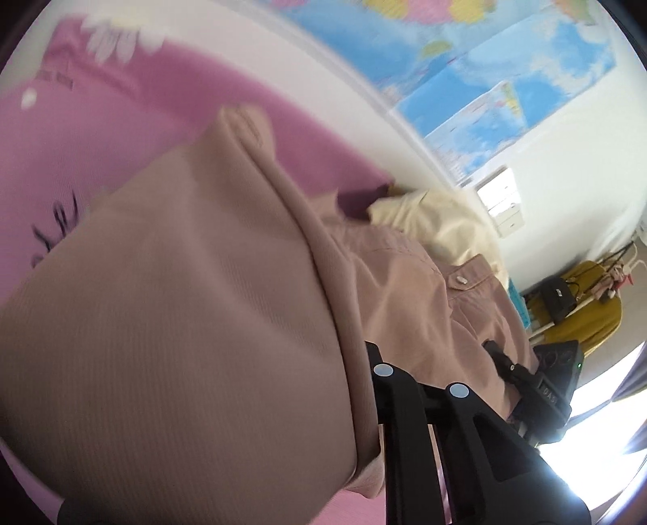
- What distance is the point at [509, 140] from the camera at? Tell me briefly.
- It's 31.7 cm away.
- The point at [527, 232] is how far from the camera? Tell me briefly.
- Approximately 55.1 cm.
- Report the depth value at the point at [391, 118]. Tell me briefly.
- It's about 30.3 cm away.
- Depth check: which is nearer the camera, the point at [297, 76] or the point at [443, 134]? Tell me briefly.
- I'd say the point at [297, 76].
- Between the point at [478, 235] and the point at [263, 59], which is further from where the shot was taken? Tell me briefly.
- The point at [478, 235] is more distant.
- What is the distance between the point at [509, 140] and the point at [443, 134], measured point to point? Tell me briefly.
- I'd say 15.1 cm.
- How far is it from the point at [297, 76] over to the point at [478, 235]? Tell me briefly.
- Roughly 38.8 cm.
- need distance the point at [527, 232] to the point at [391, 118]
Tell me briefly.
- That's roughly 57.4 cm.
